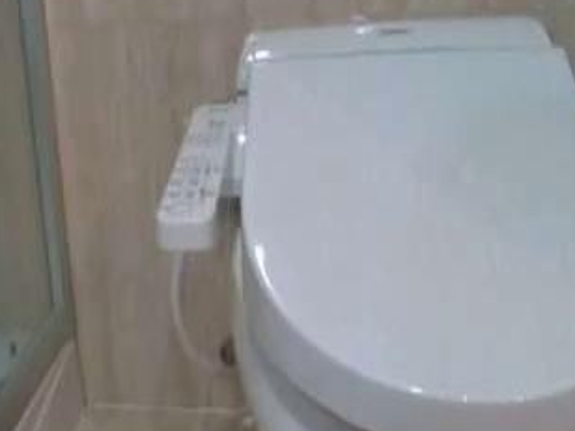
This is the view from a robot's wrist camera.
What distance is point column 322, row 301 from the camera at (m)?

0.545 m.

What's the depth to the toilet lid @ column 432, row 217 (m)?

0.618 m.

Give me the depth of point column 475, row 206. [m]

0.628 m.

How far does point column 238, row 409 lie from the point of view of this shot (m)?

1.277 m.

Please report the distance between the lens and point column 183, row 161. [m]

0.792 m.

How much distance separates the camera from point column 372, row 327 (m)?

0.520 m.

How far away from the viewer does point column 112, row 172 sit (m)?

1.176 m.

